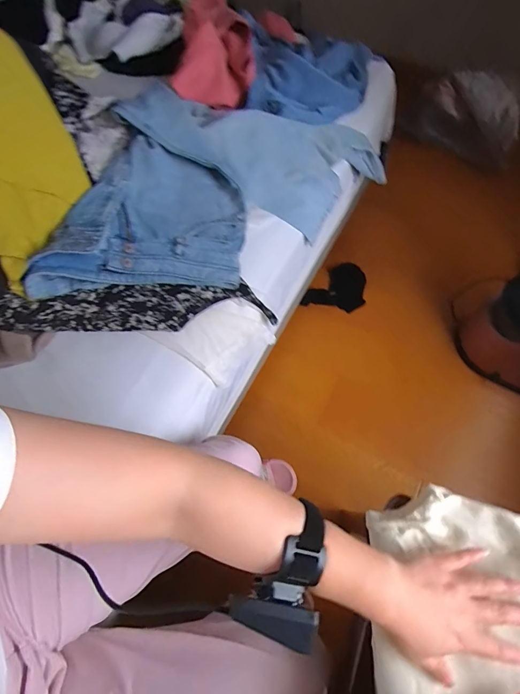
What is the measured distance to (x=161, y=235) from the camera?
59.2 cm

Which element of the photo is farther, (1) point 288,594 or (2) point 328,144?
(2) point 328,144

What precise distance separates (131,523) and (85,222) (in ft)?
1.514

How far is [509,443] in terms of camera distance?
41.34 inches

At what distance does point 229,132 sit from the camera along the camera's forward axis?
0.673m

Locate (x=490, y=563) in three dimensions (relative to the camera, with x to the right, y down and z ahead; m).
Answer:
(0.237, 0.221, 0.375)

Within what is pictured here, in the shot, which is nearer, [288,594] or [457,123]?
[288,594]

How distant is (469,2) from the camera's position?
1.465 meters

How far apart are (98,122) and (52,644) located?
0.771m

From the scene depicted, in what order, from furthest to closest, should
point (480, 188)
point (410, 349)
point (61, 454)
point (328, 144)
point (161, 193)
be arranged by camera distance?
point (480, 188) > point (410, 349) > point (328, 144) > point (161, 193) > point (61, 454)

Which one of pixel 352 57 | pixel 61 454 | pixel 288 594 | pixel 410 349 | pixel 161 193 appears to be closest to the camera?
pixel 61 454

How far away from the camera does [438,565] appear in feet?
1.150

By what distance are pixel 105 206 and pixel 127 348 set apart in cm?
22.1

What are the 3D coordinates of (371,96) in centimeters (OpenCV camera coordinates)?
(24.3, -54.8, 80.0)

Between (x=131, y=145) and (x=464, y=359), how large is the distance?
1.071 m

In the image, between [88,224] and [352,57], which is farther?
[352,57]

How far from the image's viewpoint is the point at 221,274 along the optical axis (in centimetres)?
59.1

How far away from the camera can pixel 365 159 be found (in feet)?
2.554

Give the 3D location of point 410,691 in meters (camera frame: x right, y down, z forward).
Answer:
(0.138, 0.316, 0.336)

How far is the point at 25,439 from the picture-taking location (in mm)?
216

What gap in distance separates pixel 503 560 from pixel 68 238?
669 mm

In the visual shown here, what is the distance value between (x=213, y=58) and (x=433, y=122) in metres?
1.012

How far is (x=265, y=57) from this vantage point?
2.427 ft
